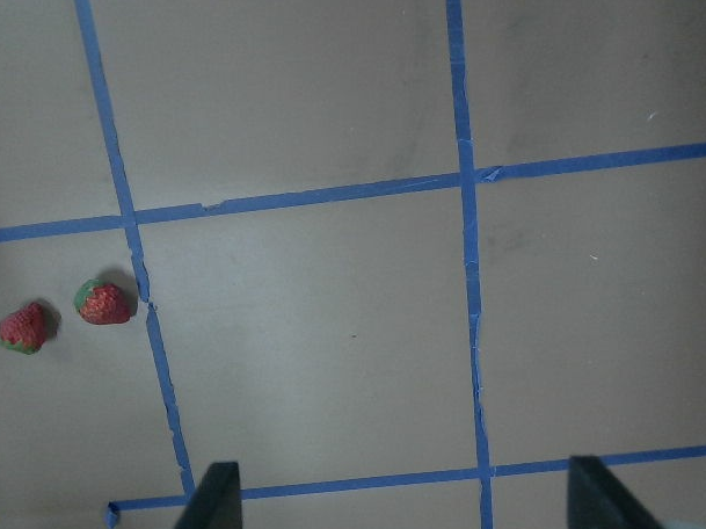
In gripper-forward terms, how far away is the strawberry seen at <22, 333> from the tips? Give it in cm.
21.8 centimetres.
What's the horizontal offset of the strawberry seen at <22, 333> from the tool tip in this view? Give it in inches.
Left by 10.0 inches.
